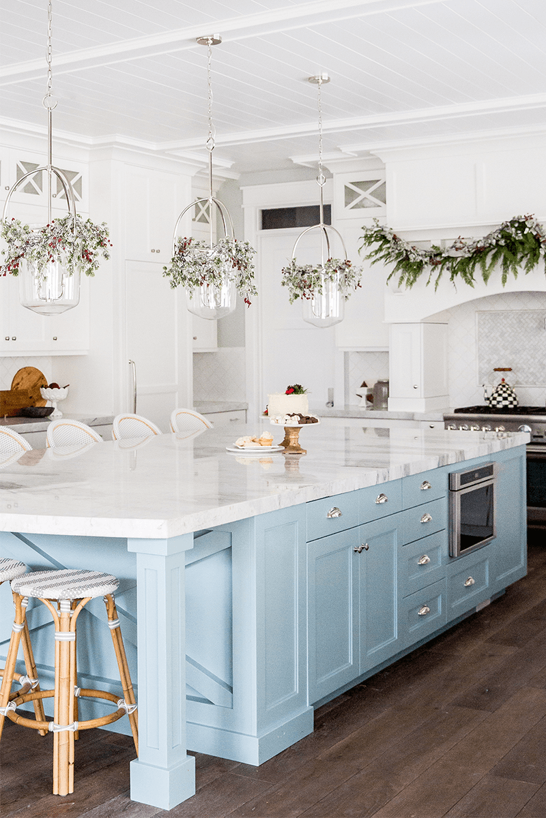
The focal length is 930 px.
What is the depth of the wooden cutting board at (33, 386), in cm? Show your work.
Edges: (30, 366), (30, 406)
True size ≈ 27.7 cm
Size in the image = 406 − 366 = 40 px
Distance from the camera = focal length × true size ÷ size in the image = 930 × 27.7 ÷ 40 = 644.0 cm
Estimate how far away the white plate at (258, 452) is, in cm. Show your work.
Edges: (226, 450), (284, 449)
True size ≈ 25.9 cm
Size in the image = √((284 − 226)² + (450 − 449)²) = 58 px
Distance from the camera = focal length × true size ÷ size in the image = 930 × 25.9 ÷ 58 = 415.3 cm
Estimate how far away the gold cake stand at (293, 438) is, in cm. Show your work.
Edges: (270, 423), (319, 423)
True size ≈ 22.1 cm
Size in the image = 319 − 270 = 49 px
Distance from the camera = focal length × true size ÷ size in the image = 930 × 22.1 ÷ 49 = 419.4 cm
